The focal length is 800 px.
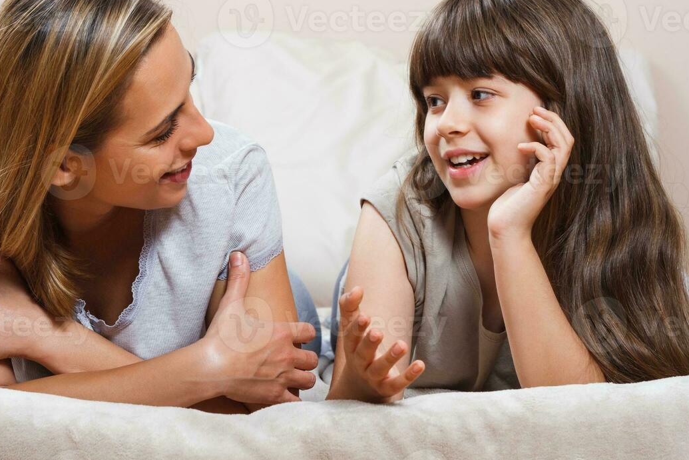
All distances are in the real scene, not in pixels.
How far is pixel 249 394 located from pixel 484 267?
436 mm

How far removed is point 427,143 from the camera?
1.15 metres

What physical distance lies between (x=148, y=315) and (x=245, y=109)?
0.82m

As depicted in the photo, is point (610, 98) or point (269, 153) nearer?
point (610, 98)

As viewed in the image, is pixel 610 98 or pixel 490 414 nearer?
pixel 490 414

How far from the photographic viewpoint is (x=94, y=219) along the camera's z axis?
115 cm

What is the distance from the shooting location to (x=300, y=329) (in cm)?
110

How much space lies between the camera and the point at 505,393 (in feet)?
2.72

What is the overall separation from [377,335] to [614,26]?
150 centimetres

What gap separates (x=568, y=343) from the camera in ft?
3.49

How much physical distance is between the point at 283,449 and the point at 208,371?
267mm

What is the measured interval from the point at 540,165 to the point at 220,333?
0.48 metres

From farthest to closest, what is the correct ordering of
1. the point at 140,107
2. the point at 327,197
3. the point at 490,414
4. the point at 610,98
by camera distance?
the point at 327,197
the point at 610,98
the point at 140,107
the point at 490,414

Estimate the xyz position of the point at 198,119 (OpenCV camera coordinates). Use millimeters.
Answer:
(-190, -144, 1034)

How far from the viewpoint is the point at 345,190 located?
1.79 m

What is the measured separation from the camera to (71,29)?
0.92 metres

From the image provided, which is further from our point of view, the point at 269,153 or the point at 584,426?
the point at 269,153

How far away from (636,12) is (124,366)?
159cm

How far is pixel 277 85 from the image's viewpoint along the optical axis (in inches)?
73.5

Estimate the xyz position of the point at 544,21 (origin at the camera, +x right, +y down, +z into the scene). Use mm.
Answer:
(279, -292, 1138)

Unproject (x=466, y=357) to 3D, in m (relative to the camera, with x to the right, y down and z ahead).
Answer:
(0.19, 0.20, 1.30)

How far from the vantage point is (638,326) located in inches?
45.0

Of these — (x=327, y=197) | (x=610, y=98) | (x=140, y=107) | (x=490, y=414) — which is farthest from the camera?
(x=327, y=197)
